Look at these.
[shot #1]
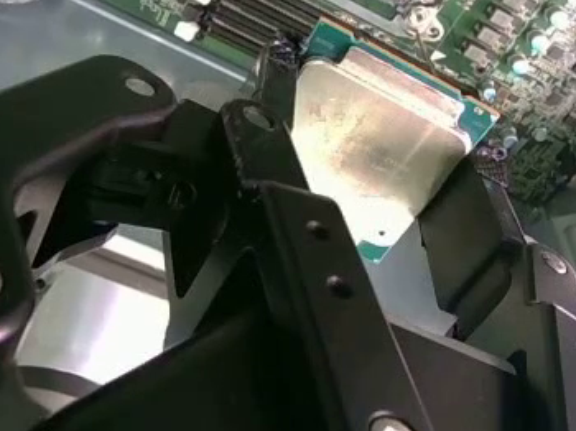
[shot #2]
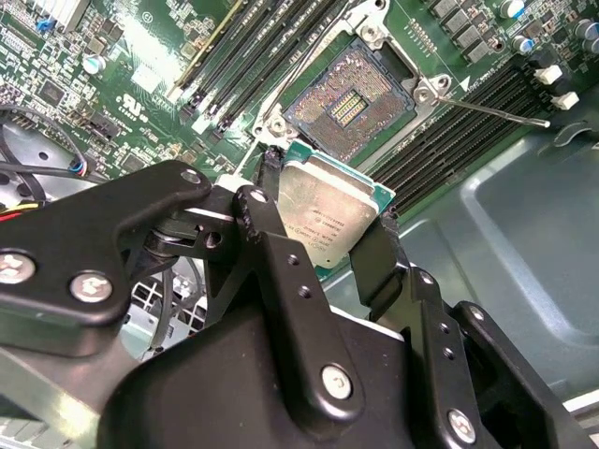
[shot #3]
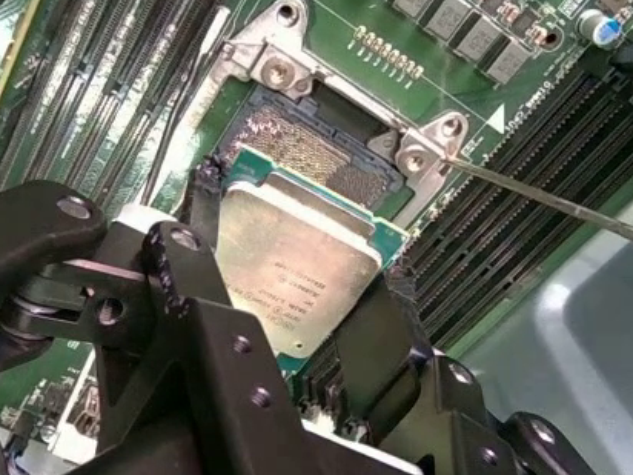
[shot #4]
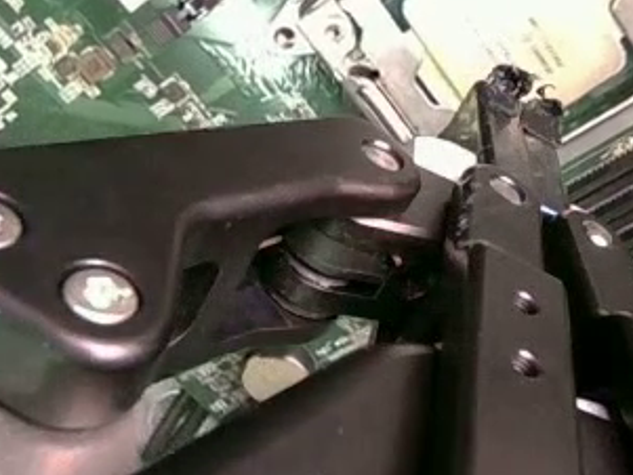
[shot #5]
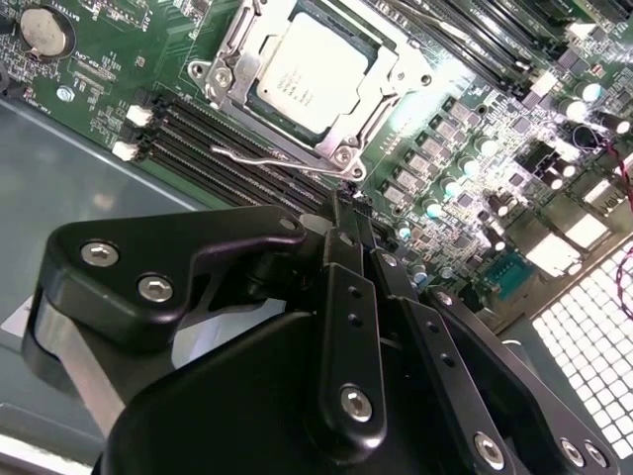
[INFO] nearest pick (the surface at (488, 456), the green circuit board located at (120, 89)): The surface at (488, 456).
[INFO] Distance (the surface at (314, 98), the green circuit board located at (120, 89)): 98 mm.
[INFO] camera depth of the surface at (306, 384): 70 mm.
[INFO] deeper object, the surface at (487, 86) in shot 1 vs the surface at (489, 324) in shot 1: The surface at (487, 86) in shot 1.
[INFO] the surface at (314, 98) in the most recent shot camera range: 184 mm.
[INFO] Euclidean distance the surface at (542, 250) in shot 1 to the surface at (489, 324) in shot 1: 19 mm.
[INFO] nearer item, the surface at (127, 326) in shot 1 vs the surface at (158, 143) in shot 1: The surface at (158, 143) in shot 1.
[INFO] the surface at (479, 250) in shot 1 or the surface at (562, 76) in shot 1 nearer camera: The surface at (479, 250) in shot 1.
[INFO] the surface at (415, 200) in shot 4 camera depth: 122 mm.
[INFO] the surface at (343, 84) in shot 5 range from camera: 181 mm.
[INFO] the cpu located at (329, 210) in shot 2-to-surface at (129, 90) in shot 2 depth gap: 69 mm.
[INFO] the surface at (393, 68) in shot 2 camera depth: 203 mm.
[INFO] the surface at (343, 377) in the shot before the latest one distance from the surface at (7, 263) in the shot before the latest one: 32 mm.
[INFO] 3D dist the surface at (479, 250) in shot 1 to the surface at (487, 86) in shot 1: 211 mm.
